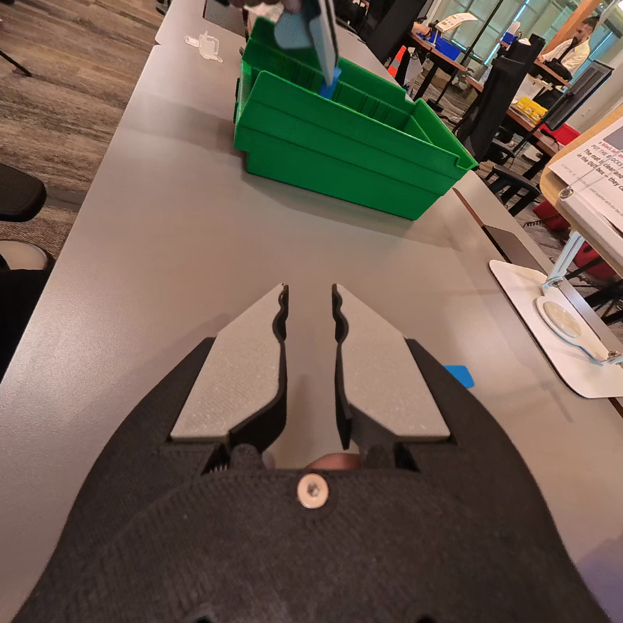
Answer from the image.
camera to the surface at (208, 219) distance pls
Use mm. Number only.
252

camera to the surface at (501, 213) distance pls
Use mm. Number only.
597

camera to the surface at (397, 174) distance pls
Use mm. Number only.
331

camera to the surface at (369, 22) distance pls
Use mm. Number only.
3404

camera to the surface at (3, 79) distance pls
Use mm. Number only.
1322

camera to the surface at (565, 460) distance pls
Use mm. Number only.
250

